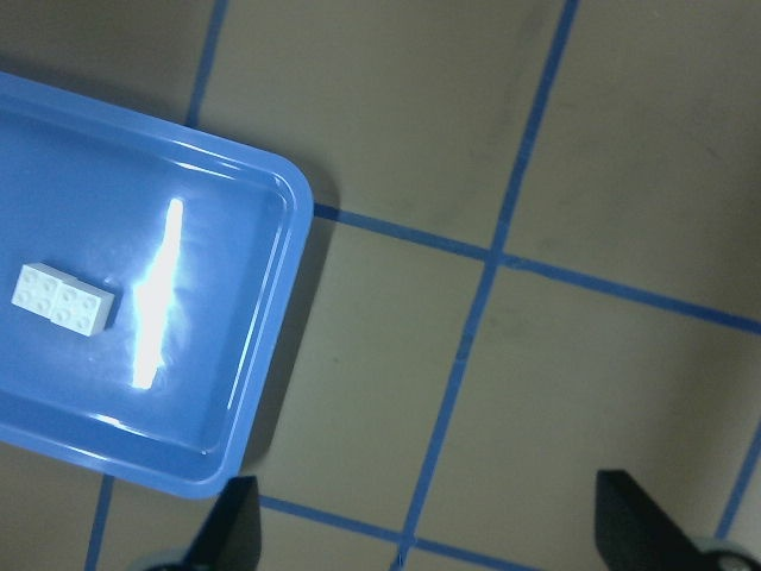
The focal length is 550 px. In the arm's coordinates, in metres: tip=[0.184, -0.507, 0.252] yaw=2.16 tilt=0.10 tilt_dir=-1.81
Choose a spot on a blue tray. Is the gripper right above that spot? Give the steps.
Blue tray: pixel (183, 220)
Spot straight below the gripper: (424, 348)
Error right in the picture ≈ -0.180 m
Error up in the picture ≈ 0.101 m
Picture right, in the arm's axes = (cos(yaw), sin(yaw)) = (cos(2.16), sin(2.16)) = (-0.556, 0.831)
Picture up, in the arm's axes = (-sin(yaw), cos(yaw)) = (-0.831, -0.556)
Move = error right · picture right + error up · picture up = -0.180 · (-0.556, 0.831) + 0.101 · (-0.831, -0.556) = (0.016, -0.206) m
New position = tip + move = (0.184, -0.507) + (0.016, -0.206) = (0.200, -0.713) m
Length of the move = √(0.016² + (-0.206)²) = 0.207 m
Lined up (within 0.02 m)? 0.207 ≥ 0.02, so no
